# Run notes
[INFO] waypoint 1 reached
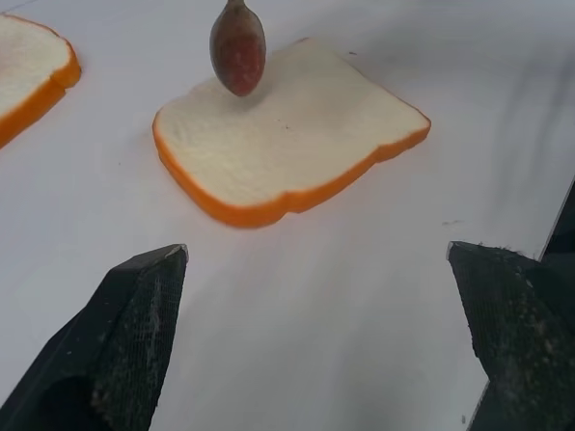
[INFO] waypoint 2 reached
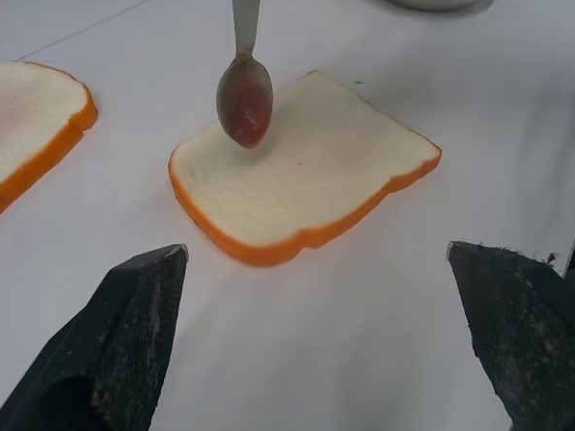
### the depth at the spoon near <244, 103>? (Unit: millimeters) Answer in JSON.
{"value_mm": 167}

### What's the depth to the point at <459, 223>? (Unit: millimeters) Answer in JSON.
{"value_mm": 199}

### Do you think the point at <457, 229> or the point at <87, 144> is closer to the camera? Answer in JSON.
{"value": "point at <457, 229>"}

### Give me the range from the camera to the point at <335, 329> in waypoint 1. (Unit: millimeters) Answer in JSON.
{"value_mm": 149}

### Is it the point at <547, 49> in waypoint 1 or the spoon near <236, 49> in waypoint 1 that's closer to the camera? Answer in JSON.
{"value": "spoon near <236, 49> in waypoint 1"}

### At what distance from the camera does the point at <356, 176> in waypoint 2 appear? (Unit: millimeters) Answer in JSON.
{"value_mm": 206}

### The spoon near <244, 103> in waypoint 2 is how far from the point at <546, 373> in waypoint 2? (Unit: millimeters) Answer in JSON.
{"value_mm": 143}

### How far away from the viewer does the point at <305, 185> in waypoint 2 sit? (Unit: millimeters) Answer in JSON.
{"value_mm": 201}

